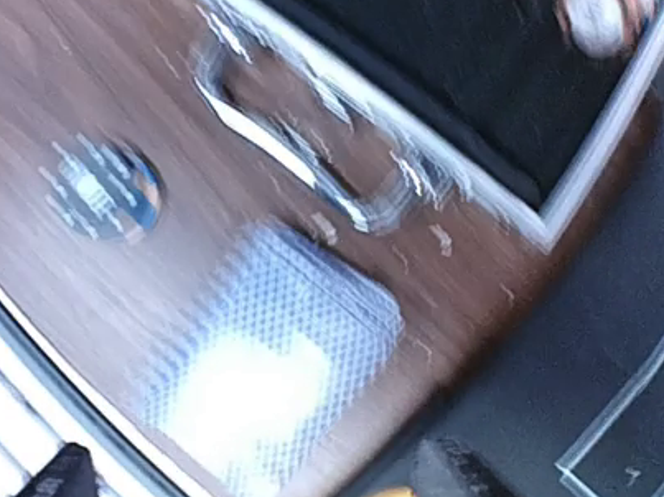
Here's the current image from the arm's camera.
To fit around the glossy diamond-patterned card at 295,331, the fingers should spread 6.6 cm.
